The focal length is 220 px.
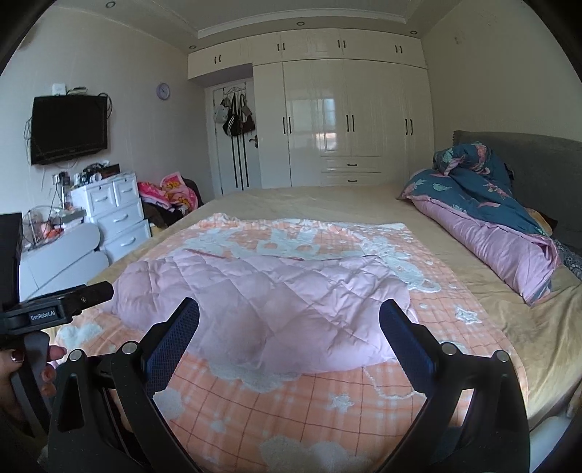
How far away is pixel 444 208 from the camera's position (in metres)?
0.851

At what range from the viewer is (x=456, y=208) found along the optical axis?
0.789 metres

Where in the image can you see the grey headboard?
(545,164)

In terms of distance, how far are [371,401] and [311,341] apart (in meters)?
0.135

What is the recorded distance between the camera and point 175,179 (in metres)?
2.291

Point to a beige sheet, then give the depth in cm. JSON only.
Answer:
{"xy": [327, 203], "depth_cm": 133.5}

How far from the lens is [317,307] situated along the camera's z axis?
0.335m

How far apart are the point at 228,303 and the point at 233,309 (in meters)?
0.015

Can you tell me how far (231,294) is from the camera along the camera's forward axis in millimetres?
352

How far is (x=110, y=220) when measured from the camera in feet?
4.051

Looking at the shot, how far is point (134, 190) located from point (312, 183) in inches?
82.69

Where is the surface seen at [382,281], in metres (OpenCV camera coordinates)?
(0.163, 0.073, 0.364)

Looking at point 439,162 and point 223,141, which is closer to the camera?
point 439,162

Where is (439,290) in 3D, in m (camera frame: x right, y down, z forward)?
(0.369, 0.124, 0.448)

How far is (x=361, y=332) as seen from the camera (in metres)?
0.270

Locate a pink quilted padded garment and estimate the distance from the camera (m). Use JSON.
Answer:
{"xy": [269, 301], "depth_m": 0.335}

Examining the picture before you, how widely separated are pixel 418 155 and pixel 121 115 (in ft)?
11.396

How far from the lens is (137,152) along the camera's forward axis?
1793 millimetres

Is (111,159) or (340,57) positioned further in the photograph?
(340,57)

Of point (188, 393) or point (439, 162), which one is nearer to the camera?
point (188, 393)
